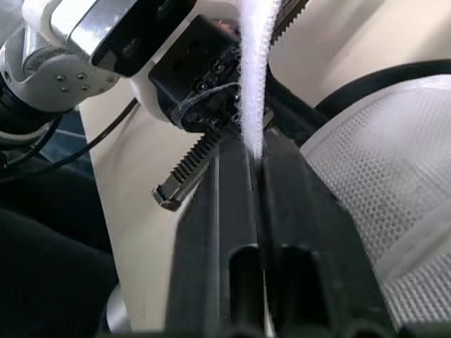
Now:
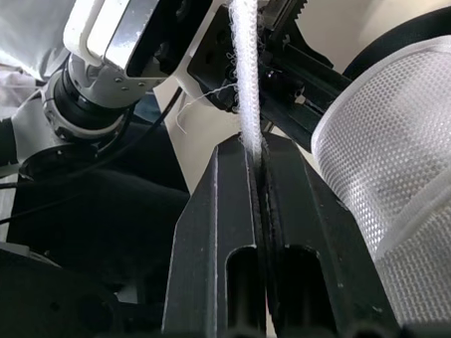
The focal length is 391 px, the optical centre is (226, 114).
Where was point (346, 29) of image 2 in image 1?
[311, 77]
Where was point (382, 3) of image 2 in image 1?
[348, 58]
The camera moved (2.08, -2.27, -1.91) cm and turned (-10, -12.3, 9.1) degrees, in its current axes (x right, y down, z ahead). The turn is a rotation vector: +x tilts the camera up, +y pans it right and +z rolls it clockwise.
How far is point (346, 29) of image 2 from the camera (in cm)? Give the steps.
Same point in image 1: (311, 77)
Lens distortion: small
Corrected for the turn = (311, 77) rotated by (10, 12.3, -9.1) degrees = (396, -21)
Parallax in x = 396 - 346 = 50 px
Pixels from centre = 396 - 226 = 170 px
Depth = (focal length · move right - pixels from centre · move ahead) / parallax = (391 · 2.08 - 170 · (-1.91)) / 50 = (813.28 - (-324.7)) / 50 = 1137.98 / 50 = 22.8 cm
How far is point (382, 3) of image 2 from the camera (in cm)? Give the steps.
Same point in image 1: (348, 58)
Lens distortion: small
Corrected for the turn = (348, 58) rotated by (10, 12.3, -9.1) degrees = (439, -53)
Parallax in x = 439 - 382 = 57 px
Pixels from centre = 439 - 226 = 213 px
Depth = (focal length · move right - pixels from centre · move ahead) / parallax = (391 · 2.08 - 213 · (-1.91)) / 57 = (813.28 - (-406.83)) / 57 = 1220.11 / 57 = 21.4 cm
